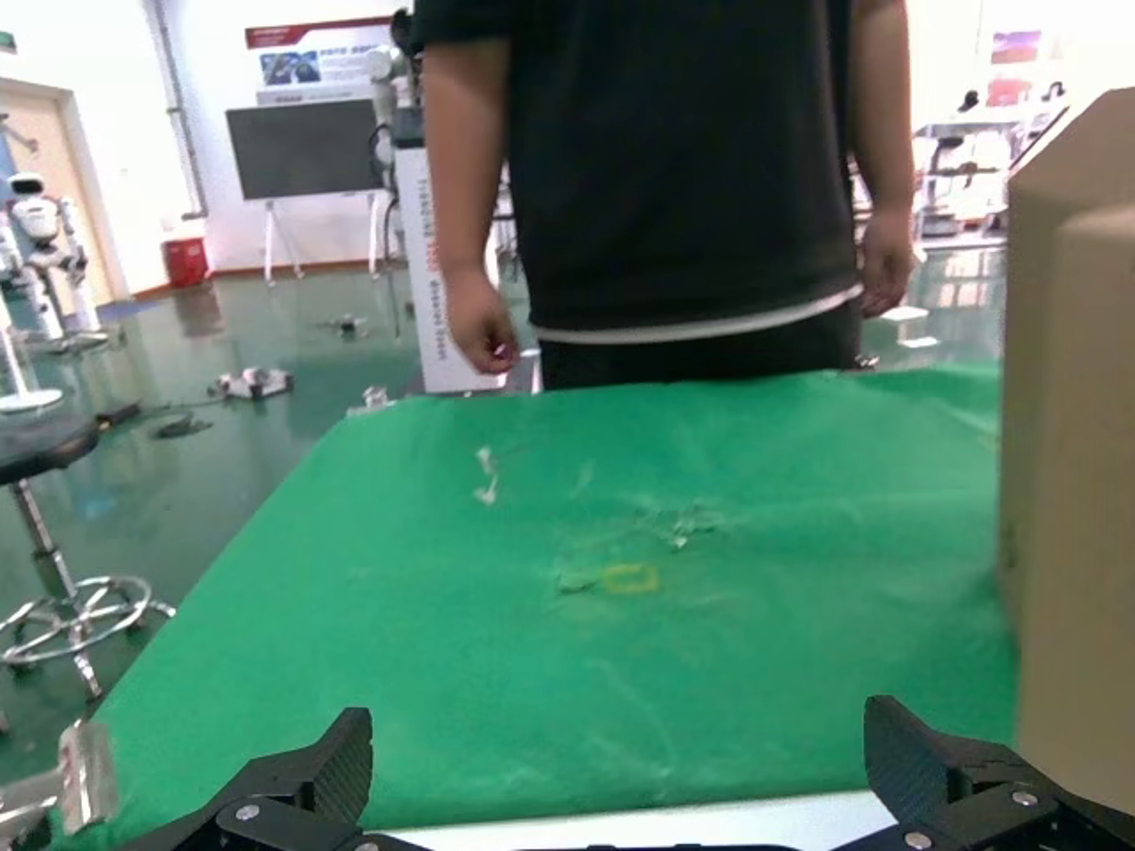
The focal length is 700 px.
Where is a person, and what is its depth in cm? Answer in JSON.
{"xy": [674, 178], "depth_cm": 75.5}
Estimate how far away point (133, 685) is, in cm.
39.8
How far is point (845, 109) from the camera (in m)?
0.804
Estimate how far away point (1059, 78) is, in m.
4.584
